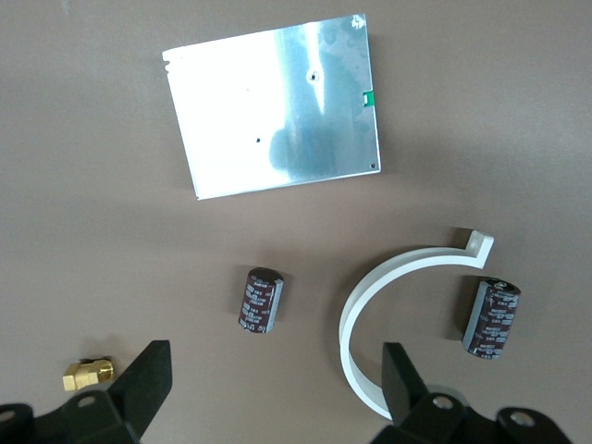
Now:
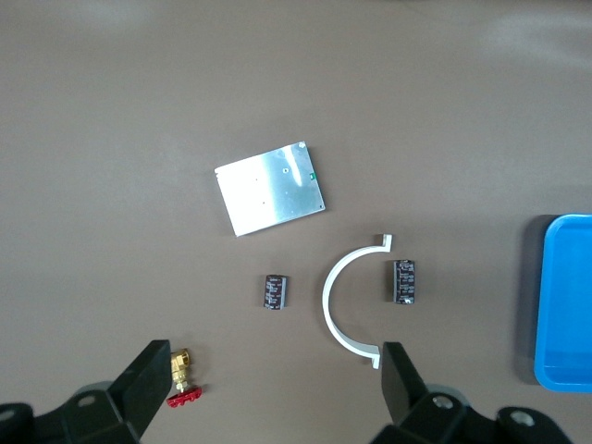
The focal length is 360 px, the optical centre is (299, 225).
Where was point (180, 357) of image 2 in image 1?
[97, 372]
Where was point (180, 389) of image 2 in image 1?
hidden
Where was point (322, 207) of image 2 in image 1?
[376, 168]
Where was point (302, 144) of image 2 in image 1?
[360, 22]
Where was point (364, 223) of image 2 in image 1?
[445, 205]
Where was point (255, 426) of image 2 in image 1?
out of view
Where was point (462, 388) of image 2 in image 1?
out of view
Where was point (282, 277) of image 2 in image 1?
[276, 281]
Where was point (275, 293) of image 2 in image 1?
[259, 307]
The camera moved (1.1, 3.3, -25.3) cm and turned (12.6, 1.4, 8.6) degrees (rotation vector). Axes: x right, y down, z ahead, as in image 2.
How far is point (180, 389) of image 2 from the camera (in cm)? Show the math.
Same point in image 1: hidden, so can't triangulate
Estimated depth ≈ 53.2 cm
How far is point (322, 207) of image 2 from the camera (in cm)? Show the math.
Same point in image 1: (376, 168)
Lens distortion: small
Corrected for the turn = (376, 168) rotated by (-12.6, -1.4, -8.6) degrees = (363, 237)
Disparity in x = 363 − 322 = 41 px
Pixels from centre = 363 − 299 = 64 px
Depth = (focal length × move right − pixels from centre × move ahead) ÷ disparity = (360 × 1.1 − 64 × (-25.3)) ÷ 41 = (396 − (-1619.2)) ÷ 41 = 2015.2 ÷ 41 = 49.2 cm
